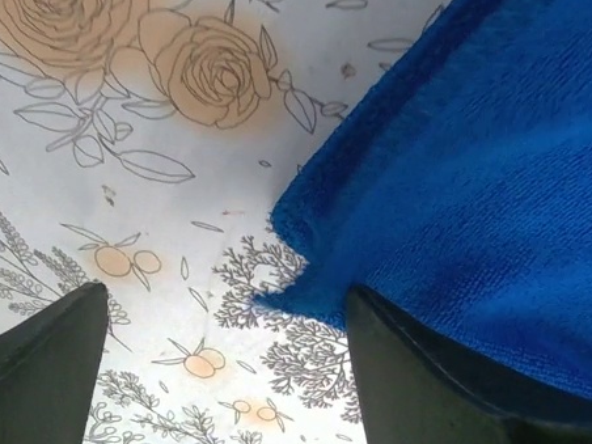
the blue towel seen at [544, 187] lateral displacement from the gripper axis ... 7.6 cm right
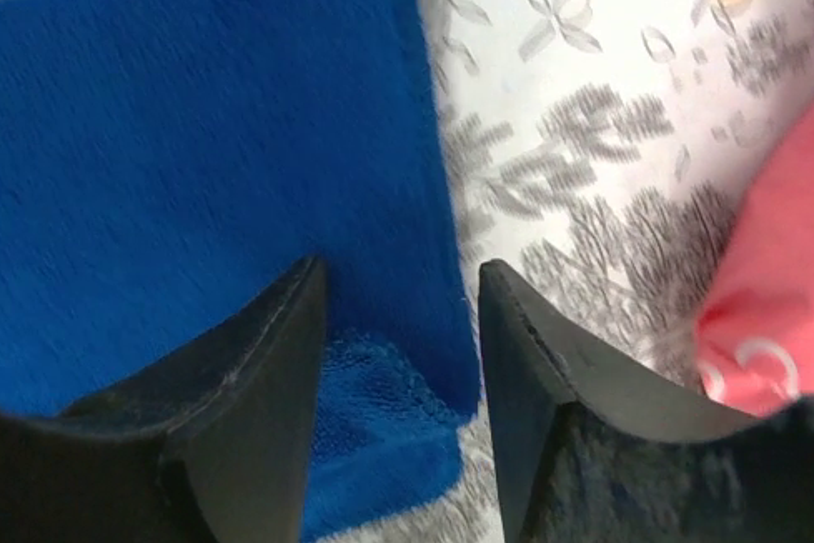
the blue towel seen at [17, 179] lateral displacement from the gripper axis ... 6.7 cm left
